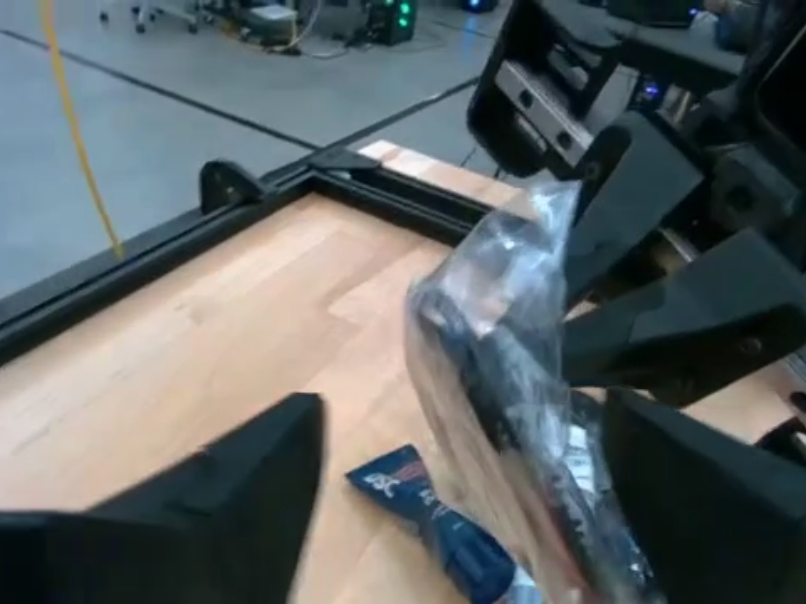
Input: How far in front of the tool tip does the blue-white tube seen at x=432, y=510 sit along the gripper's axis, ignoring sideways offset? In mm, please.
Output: 119
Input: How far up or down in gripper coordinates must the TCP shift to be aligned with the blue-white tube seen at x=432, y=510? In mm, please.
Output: down: 129
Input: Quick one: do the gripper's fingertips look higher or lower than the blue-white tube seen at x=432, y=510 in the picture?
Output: higher
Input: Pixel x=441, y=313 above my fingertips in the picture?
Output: yes
